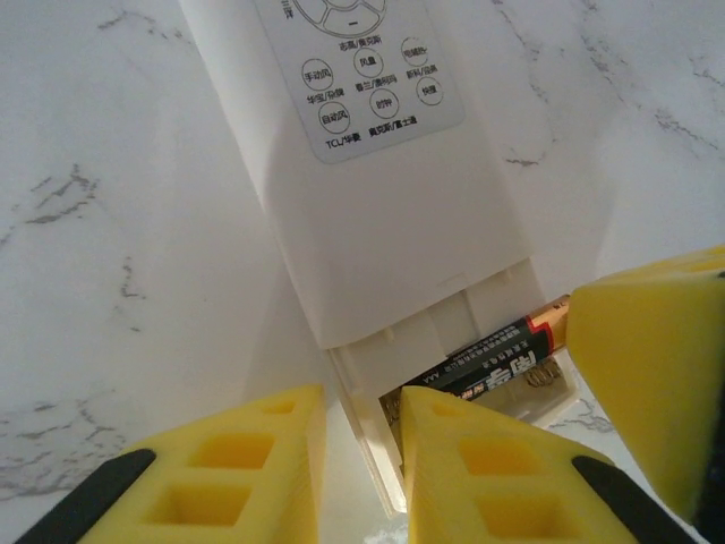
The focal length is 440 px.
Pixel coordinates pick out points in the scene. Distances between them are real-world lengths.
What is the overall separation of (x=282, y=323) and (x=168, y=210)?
33 mm

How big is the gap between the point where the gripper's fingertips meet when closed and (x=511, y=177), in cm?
7.2

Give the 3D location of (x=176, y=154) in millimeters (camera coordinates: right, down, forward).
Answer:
(-38, -23, 90)

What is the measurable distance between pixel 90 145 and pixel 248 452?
0.212 feet

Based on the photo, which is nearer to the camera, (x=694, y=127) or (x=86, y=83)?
(x=86, y=83)

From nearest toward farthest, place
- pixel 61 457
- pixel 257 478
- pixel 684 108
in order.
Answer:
pixel 257 478 < pixel 61 457 < pixel 684 108

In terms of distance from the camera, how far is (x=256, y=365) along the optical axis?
0.092m

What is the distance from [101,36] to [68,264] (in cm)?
4.5

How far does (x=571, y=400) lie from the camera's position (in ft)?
0.339

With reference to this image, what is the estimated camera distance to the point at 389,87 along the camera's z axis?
0.088m

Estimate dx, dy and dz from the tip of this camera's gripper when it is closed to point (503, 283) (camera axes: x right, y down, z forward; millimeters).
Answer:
(30, -27, 2)

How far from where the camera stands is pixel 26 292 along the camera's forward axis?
0.079 metres

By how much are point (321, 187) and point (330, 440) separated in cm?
5.4

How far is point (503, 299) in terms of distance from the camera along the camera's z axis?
0.098 meters

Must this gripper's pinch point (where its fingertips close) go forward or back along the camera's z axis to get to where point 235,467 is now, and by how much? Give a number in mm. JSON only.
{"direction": "back", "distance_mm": 23}

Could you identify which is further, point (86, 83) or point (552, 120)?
point (552, 120)

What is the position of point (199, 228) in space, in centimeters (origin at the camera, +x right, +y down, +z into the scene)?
(-3.3, -0.9, 9.0)

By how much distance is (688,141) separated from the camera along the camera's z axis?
0.483 ft

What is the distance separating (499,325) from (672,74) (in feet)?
0.389

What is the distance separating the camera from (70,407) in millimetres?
80

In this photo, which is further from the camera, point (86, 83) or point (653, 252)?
point (653, 252)

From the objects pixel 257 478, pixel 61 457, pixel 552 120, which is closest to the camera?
pixel 257 478

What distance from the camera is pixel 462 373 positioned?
9.2 cm

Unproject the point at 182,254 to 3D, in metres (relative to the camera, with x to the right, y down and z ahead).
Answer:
(-0.036, -0.003, 0.089)

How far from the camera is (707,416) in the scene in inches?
2.21

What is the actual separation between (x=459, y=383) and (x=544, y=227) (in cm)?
5.6

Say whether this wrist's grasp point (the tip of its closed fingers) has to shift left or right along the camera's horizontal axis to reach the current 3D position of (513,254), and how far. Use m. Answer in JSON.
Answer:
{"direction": "right", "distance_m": 0.032}
